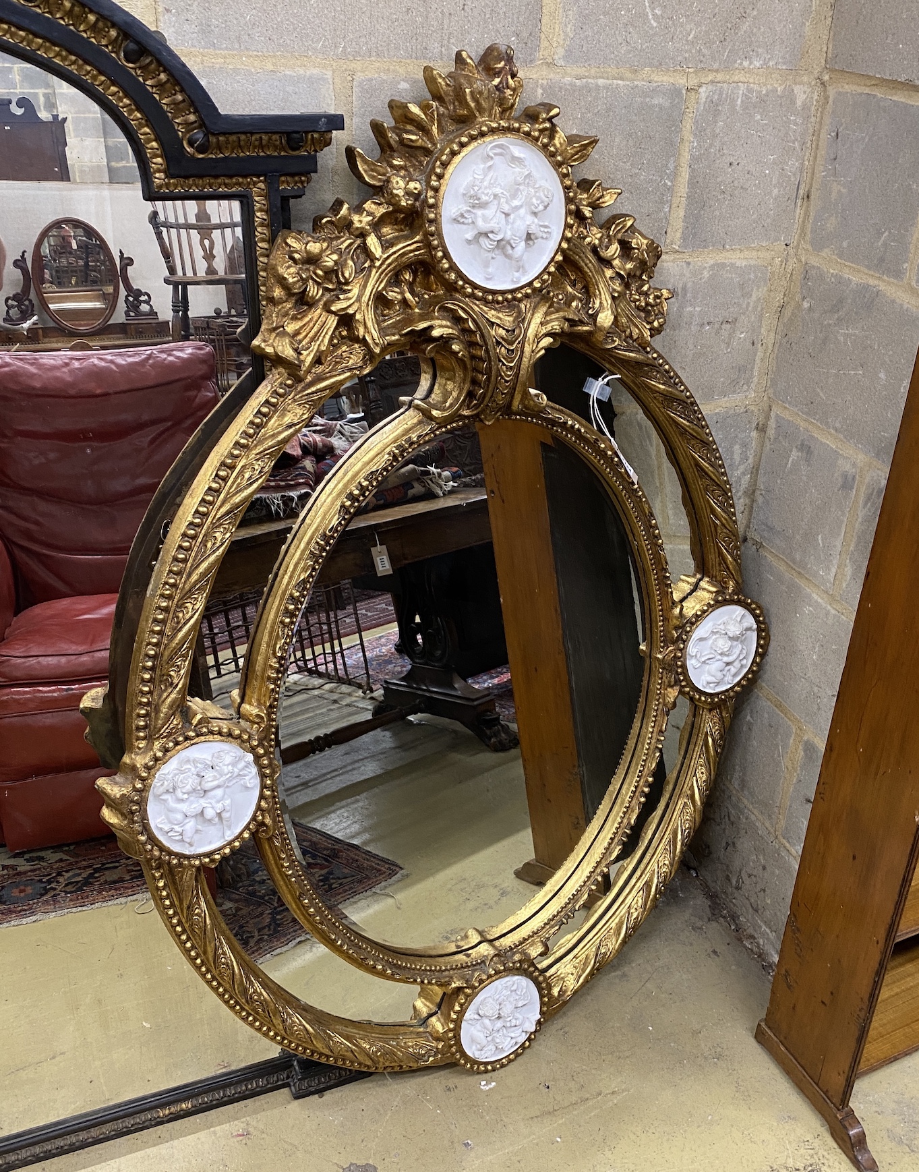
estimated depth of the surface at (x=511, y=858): 2.40 metres
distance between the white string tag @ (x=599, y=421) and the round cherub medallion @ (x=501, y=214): 0.41 metres
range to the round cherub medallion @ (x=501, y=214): 1.96 metres
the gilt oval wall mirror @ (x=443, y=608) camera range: 2.24 metres
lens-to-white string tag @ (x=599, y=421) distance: 2.27 metres
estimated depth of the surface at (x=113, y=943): 2.59 metres
